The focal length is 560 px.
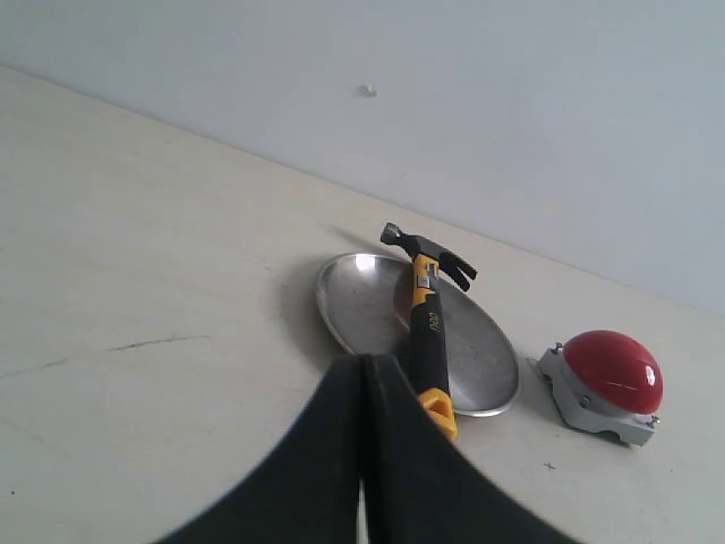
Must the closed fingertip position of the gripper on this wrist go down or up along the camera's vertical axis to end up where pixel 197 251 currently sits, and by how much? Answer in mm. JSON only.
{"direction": "up", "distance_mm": 28}

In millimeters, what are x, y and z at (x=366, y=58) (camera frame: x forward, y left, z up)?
(621, -6, 209)

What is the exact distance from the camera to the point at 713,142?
727mm

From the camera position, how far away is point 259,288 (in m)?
0.46

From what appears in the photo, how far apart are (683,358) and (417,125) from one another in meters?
0.45

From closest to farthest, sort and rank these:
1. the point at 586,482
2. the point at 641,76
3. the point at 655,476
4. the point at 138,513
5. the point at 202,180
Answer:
the point at 138,513, the point at 586,482, the point at 655,476, the point at 202,180, the point at 641,76

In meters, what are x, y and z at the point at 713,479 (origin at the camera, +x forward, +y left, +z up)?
(0.515, -0.323, -0.213)

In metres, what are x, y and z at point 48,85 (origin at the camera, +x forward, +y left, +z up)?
(0.595, 0.330, 0.170)

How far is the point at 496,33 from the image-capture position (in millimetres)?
620

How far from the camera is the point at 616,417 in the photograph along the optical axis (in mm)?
477

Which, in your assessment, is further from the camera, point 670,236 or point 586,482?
point 670,236

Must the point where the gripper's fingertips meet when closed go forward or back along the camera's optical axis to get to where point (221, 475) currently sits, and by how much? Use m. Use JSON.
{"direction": "forward", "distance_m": 0.188}

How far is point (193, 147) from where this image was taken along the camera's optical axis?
0.62 m

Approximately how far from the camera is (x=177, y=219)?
492mm

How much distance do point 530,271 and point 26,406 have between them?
1.974 ft

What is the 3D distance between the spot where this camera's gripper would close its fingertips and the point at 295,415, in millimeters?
261

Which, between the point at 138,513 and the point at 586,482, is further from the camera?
the point at 586,482

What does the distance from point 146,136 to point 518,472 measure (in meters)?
0.48

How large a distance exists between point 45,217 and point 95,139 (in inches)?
5.88

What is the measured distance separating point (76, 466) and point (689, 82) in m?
0.73

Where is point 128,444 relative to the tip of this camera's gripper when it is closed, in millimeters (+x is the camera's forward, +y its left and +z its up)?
(180, 125, -73)

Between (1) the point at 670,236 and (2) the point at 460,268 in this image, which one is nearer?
(2) the point at 460,268

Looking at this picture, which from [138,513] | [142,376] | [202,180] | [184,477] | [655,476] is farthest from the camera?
[202,180]

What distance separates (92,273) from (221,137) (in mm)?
305

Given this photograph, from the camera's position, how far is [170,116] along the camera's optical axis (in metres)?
0.64

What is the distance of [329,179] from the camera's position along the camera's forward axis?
0.70 meters

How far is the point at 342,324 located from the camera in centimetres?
45.6
